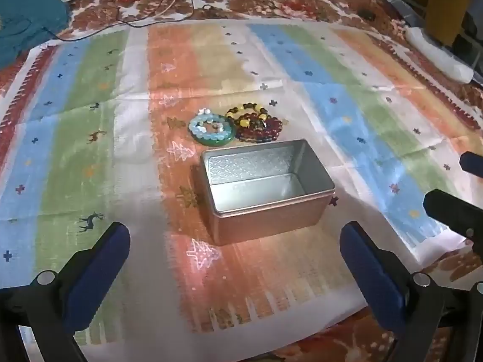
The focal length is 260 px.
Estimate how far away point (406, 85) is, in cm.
64.6
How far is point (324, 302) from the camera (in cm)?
23.2
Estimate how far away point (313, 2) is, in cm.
96.1
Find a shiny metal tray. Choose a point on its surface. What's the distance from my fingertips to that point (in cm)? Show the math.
Where the fingertips would meet: at (234, 220), depth ~ 13.1 cm
Shiny metal tray: at (264, 190), depth ~ 34.9 cm
Forward = object depth - fingertip depth = 34.9 - 13.1 = 21.8 cm
Right of the fingertips ~ 4.0 cm
Down from the fingertips ~ 1.5 cm
Distance = sqrt(forward**2 + right**2 + down**2) = sqrt(21.8**2 + 4.0**2 + 1.5**2) = 22.2 cm
